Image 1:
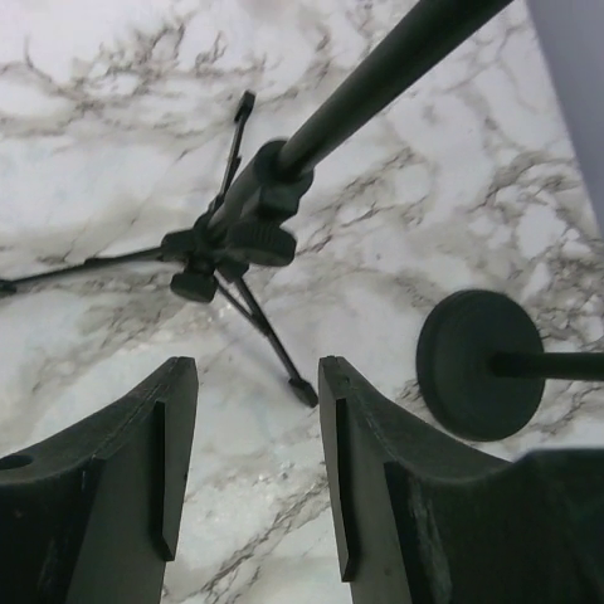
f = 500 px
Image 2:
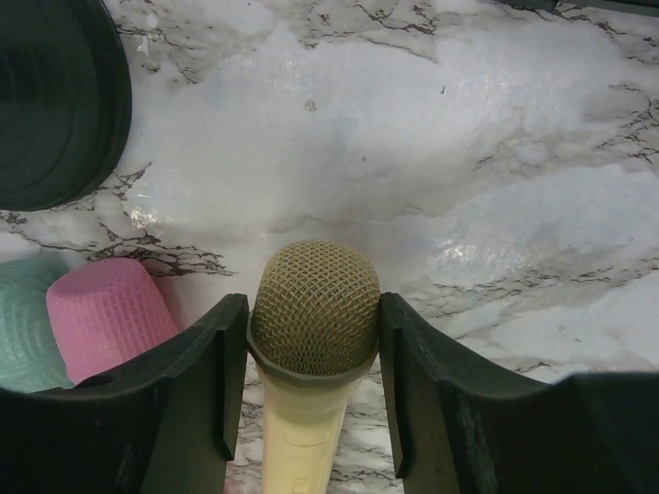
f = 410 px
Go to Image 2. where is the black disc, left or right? left
